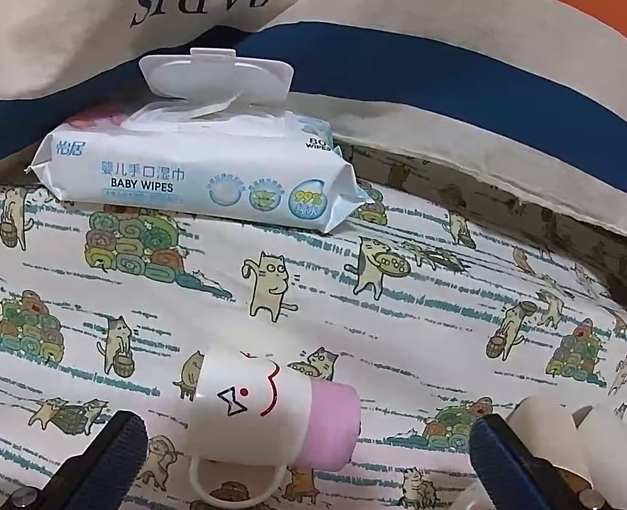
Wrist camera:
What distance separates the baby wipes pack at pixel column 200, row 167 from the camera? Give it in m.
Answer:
0.213 m.
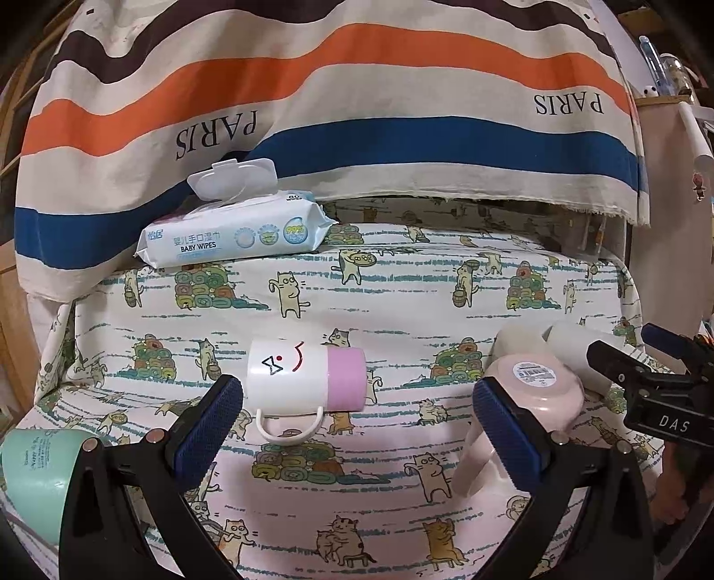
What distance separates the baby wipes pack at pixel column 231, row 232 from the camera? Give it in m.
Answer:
0.241 m.
